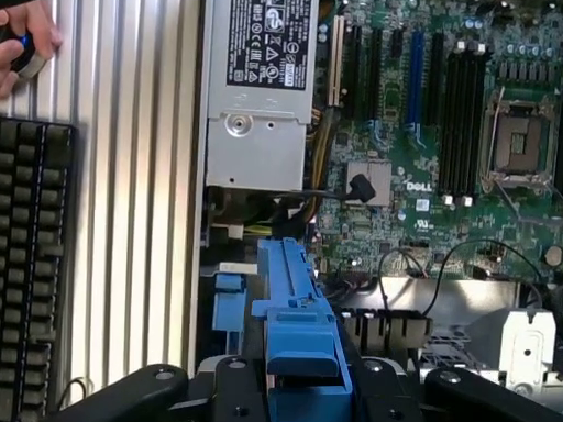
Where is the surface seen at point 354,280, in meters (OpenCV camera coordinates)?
(0.074, 0.071, 0.443)

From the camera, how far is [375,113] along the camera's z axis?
1.391 ft

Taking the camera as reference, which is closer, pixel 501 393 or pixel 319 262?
pixel 501 393

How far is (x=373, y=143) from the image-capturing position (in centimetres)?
43.8

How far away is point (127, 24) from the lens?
16.70 inches

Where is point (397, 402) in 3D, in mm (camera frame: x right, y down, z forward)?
(25, 41, 92)

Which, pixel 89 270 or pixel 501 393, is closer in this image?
pixel 501 393

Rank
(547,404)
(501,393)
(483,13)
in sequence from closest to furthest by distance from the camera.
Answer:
(501,393) → (547,404) → (483,13)

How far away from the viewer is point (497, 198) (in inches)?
18.05

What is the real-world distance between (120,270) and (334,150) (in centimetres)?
25.2

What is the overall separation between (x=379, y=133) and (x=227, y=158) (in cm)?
21.3

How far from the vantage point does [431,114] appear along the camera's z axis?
0.44m

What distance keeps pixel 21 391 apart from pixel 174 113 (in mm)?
312

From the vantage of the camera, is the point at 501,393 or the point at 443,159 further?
the point at 443,159

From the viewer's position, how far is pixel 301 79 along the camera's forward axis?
0.28m

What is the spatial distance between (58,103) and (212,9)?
0.24m

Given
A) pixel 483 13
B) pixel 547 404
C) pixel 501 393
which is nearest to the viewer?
pixel 501 393

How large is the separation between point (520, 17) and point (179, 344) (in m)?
0.48

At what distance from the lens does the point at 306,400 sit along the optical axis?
0.343ft

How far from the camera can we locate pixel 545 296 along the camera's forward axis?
0.47m

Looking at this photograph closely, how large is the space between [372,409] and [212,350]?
253 millimetres

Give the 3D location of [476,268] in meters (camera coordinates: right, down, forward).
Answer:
(0.202, 0.060, 0.456)

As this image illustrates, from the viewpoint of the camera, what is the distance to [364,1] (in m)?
0.43
